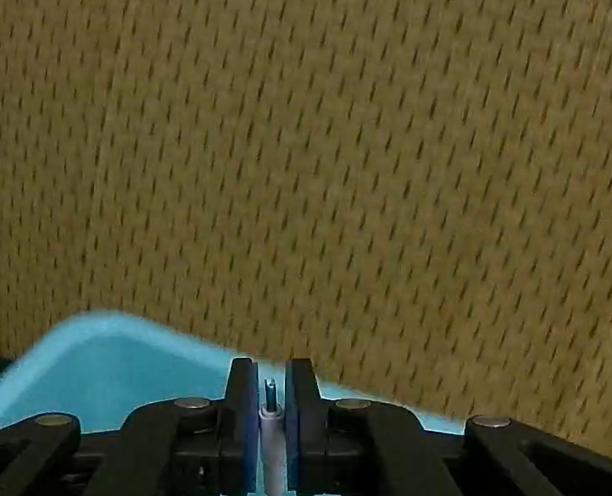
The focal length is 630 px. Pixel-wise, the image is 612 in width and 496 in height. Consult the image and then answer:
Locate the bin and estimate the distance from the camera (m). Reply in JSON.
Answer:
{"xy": [118, 366], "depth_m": 0.310}

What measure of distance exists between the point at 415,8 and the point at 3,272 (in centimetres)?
33.9

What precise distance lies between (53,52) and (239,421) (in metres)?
0.337

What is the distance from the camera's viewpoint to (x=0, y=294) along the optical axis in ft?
1.444

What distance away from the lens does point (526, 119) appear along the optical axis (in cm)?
31.7

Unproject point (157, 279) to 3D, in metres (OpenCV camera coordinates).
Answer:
(-0.095, 0.021, 0.399)

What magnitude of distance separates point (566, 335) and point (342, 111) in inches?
7.27

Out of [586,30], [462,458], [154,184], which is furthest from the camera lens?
[154,184]

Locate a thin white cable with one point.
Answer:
(273,465)

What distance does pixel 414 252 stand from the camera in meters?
0.355

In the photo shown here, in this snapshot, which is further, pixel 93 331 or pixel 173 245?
pixel 173 245

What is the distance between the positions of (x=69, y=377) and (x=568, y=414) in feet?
0.940

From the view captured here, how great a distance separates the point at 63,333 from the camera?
0.296m

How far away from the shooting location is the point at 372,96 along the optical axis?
333mm

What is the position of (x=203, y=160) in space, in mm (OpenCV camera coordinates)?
(-60, -51, 365)

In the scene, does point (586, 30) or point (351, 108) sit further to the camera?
point (351, 108)

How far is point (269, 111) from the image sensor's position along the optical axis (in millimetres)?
348

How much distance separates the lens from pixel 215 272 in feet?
1.274

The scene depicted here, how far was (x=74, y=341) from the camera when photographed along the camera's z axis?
0.956 feet
